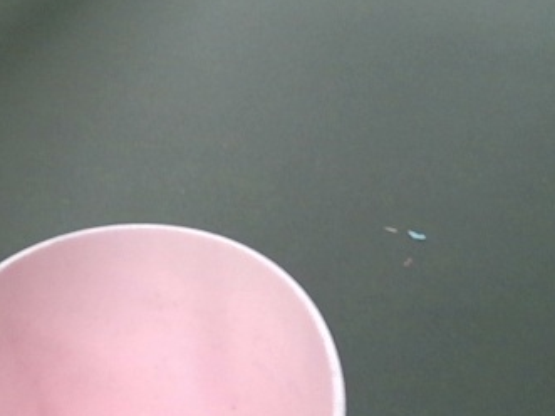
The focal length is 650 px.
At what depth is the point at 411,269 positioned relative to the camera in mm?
255

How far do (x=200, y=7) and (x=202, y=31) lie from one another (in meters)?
0.044

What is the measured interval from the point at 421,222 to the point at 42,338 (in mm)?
190

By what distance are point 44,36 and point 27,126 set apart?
0.380ft

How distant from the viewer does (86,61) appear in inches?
14.87

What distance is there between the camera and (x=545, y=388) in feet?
0.705

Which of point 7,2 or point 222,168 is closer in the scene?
point 222,168

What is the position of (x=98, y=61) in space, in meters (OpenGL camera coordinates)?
(-0.106, 0.086, -0.379)

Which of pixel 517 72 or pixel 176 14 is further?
pixel 176 14

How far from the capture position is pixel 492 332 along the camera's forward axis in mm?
233

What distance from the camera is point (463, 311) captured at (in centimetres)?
24.0

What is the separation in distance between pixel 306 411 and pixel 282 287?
0.93 inches

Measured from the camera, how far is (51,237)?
0.803ft

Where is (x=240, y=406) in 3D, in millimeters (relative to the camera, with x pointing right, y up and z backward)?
(-8, -44, -141)

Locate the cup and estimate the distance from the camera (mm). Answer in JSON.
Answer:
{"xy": [128, 400], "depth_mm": 147}

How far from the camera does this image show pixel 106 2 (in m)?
0.462

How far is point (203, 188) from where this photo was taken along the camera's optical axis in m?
0.284

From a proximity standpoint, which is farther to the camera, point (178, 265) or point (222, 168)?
point (222, 168)
